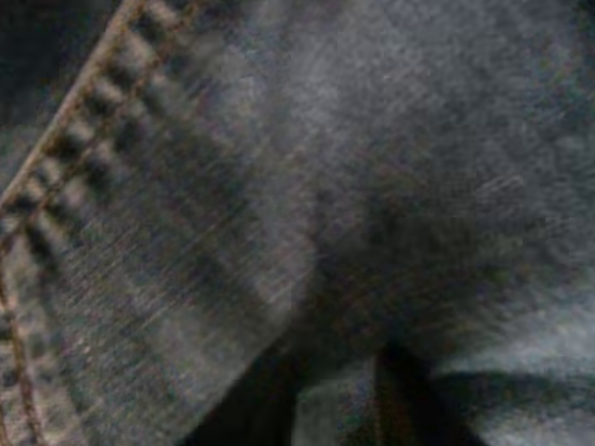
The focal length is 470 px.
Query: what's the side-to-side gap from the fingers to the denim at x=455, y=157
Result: Right by 0.8 inches
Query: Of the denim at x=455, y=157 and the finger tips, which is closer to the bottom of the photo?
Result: The finger tips
